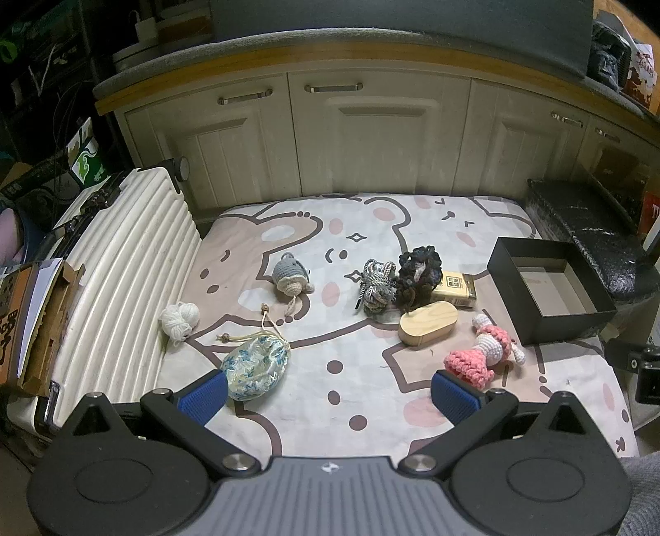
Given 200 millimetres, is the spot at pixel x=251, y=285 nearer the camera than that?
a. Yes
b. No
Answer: b. No
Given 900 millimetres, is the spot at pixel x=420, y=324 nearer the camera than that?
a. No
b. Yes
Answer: b. Yes
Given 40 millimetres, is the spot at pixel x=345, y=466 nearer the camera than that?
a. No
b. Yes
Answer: a. No
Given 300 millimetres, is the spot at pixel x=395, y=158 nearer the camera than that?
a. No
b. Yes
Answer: a. No
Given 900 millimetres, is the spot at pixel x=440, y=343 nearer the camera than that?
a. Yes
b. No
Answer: a. Yes
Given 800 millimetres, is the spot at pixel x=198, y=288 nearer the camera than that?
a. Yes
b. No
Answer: a. Yes
